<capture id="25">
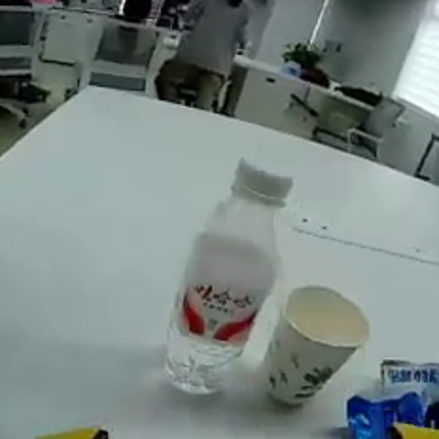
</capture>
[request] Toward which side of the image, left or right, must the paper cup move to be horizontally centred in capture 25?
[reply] left
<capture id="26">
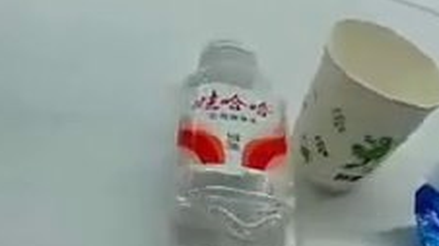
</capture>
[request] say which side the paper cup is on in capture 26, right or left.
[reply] right
